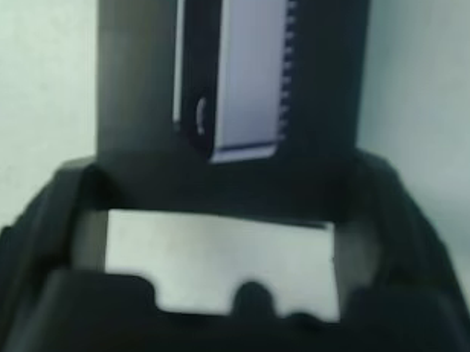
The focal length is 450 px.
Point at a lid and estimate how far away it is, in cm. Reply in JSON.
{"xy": [251, 0], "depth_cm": 9.4}
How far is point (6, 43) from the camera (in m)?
0.143
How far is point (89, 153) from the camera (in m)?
0.146
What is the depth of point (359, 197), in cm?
9.5
